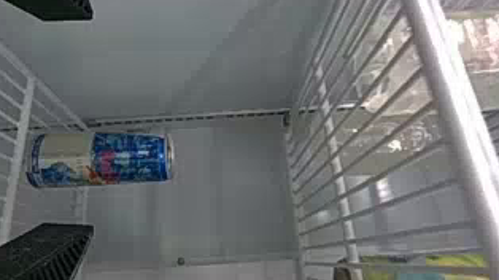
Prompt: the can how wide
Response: Approx. 4.7 cm

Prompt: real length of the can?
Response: Approx. 13.1 cm

